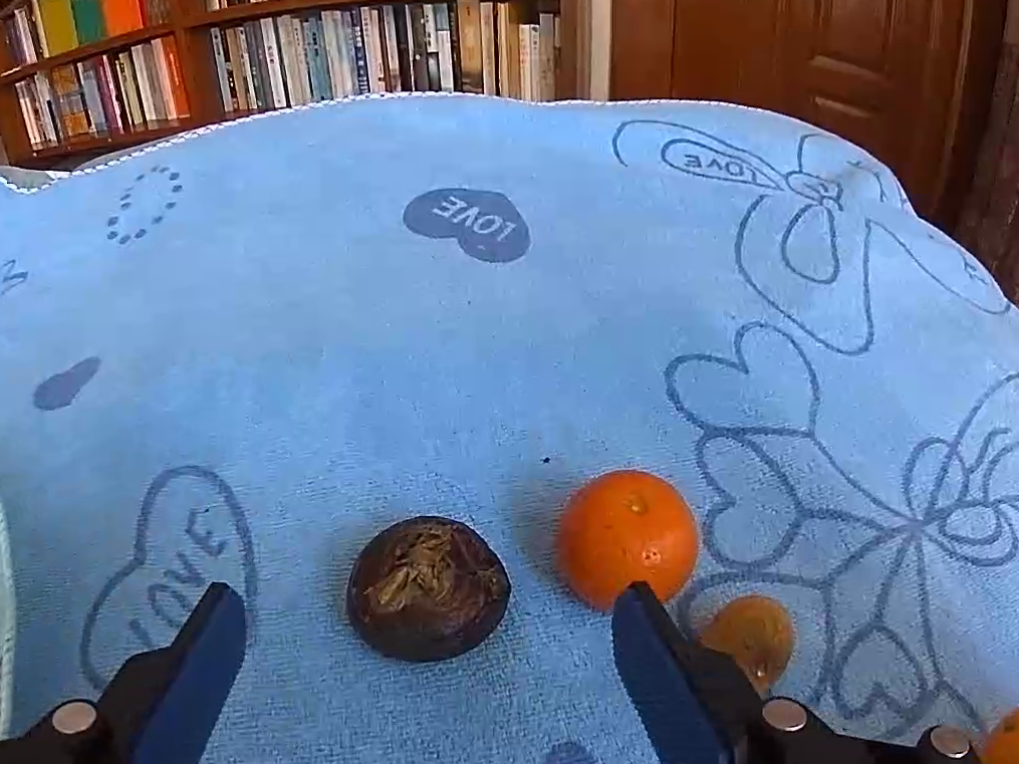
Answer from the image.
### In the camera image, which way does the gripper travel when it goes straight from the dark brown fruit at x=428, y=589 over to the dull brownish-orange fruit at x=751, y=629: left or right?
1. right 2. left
1.

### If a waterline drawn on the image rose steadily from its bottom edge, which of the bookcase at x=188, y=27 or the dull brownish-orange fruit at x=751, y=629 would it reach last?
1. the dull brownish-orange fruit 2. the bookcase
2.

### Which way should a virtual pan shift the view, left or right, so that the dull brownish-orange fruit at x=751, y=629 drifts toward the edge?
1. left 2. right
1.

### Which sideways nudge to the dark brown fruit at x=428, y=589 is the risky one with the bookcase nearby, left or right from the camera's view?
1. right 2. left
2.

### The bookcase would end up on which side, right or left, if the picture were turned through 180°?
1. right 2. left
1.

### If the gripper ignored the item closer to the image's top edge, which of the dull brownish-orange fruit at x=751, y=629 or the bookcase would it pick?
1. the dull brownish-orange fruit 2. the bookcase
1.

